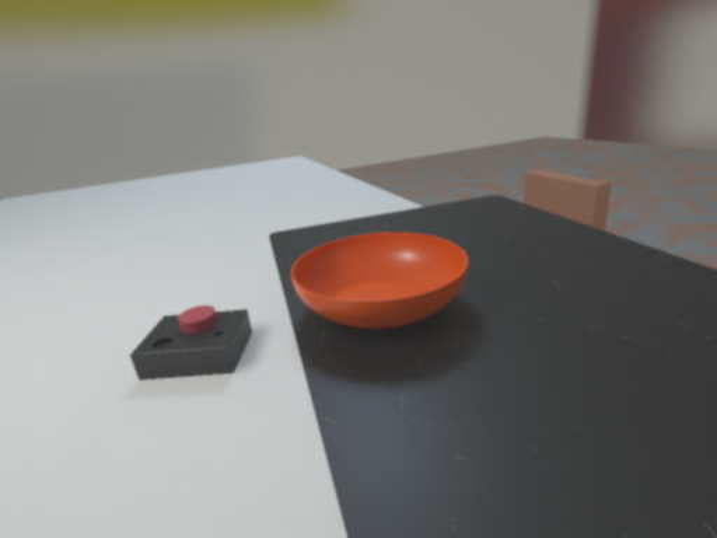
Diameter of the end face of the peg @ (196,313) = 2.7 cm
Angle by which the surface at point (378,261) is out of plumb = 45°
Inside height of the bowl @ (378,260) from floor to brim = 3.8 cm
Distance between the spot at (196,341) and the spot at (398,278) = 19.2 cm
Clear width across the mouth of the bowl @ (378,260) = 14.4 cm
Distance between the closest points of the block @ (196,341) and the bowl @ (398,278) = 4.2 cm
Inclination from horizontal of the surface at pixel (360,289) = 2°
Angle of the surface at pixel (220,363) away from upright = 0°
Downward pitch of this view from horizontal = 23°
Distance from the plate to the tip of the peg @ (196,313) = 0.9 cm
